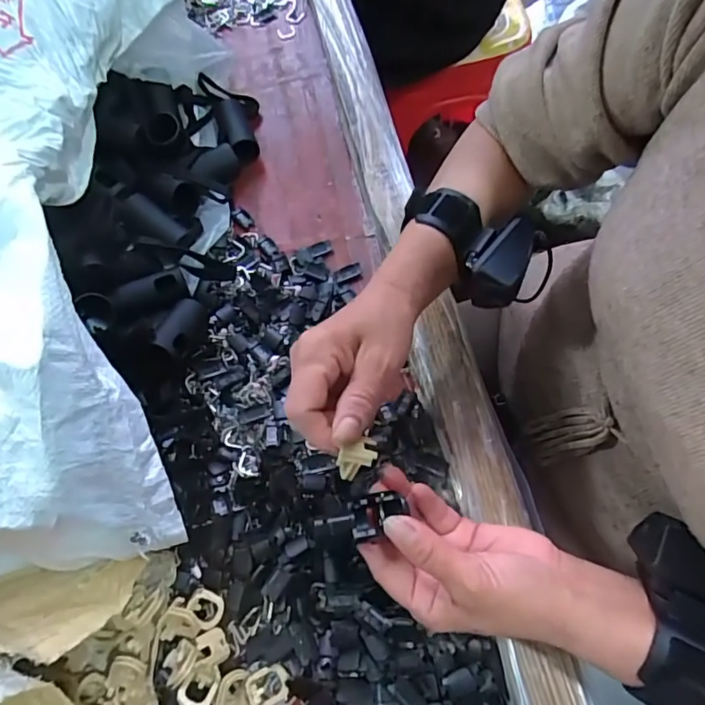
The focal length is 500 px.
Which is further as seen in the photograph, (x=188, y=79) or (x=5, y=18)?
(x=188, y=79)

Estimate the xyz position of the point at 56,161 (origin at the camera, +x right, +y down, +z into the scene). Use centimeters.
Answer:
(-21.2, -13.7, 36.0)

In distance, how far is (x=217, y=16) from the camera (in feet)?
1.94

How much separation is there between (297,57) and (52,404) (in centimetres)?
47.1

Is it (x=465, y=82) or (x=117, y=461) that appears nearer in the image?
(x=117, y=461)

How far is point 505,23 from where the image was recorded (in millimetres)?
804

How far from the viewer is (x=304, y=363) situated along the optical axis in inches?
10.75

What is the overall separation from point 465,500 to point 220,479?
17.8 centimetres

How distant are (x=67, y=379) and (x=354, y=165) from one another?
32.8 cm

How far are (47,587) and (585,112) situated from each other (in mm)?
446

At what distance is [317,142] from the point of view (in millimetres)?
521

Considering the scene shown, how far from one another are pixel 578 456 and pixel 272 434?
229 mm

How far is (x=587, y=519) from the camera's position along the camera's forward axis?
1.253 ft

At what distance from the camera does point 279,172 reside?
506mm

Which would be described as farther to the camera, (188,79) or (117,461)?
(188,79)

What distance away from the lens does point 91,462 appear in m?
0.29

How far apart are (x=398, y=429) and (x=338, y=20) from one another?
45.7 centimetres

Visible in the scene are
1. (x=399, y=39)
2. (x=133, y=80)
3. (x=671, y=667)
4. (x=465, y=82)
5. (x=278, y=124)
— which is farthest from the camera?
(x=465, y=82)

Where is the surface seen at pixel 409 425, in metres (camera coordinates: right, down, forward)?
(0.044, 0.056, 0.387)

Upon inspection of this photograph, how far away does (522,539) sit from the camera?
0.29m

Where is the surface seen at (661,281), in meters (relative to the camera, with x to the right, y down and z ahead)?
(0.145, -0.033, 0.237)

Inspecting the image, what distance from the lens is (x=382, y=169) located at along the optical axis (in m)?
0.47

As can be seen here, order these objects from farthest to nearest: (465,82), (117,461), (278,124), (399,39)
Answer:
(465,82)
(399,39)
(278,124)
(117,461)
